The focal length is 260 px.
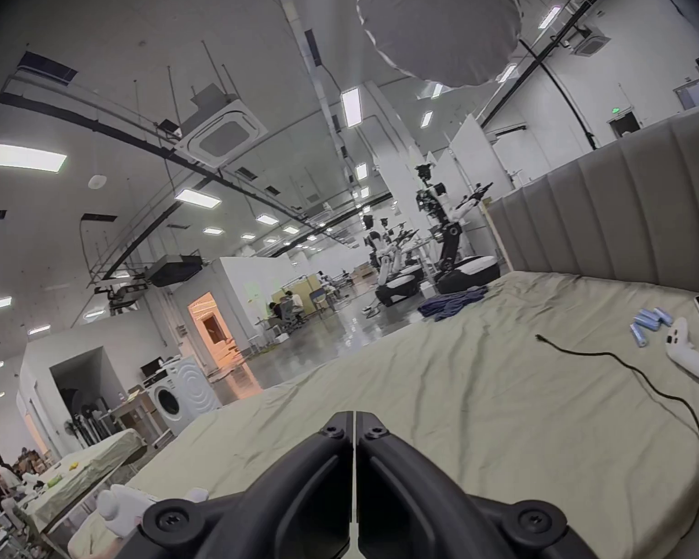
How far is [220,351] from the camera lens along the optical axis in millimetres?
7336

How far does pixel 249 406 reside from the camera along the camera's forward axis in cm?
106.5

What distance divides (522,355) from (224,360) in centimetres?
840.3

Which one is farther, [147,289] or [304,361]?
[147,289]

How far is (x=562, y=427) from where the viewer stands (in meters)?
0.250

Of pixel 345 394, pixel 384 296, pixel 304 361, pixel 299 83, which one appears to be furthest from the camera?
pixel 299 83

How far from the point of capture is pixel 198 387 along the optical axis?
8.998ft

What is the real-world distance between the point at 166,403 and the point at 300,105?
6.953 meters

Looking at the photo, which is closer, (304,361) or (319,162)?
(304,361)

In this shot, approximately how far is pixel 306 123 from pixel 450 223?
19.495ft

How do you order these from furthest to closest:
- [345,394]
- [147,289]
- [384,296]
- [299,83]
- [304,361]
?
[147,289] > [299,83] > [384,296] > [304,361] > [345,394]

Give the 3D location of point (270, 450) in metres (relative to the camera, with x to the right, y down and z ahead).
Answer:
(-0.220, 0.462, 0.587)

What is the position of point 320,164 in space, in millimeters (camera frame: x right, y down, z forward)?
(-999, -3959, 8388)

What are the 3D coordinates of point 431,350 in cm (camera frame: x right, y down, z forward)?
(26.2, 22.3, 78.1)

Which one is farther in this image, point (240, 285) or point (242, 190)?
point (240, 285)

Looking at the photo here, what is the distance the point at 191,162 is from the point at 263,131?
5.099 feet

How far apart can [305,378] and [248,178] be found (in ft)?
26.095

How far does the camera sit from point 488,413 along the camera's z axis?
0.377 m

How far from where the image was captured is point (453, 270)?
8.610 ft

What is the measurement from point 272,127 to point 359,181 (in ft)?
10.705

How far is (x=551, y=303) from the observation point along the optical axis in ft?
2.003

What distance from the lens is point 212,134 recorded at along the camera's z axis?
9.496 feet

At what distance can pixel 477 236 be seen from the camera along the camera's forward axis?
3.910 m
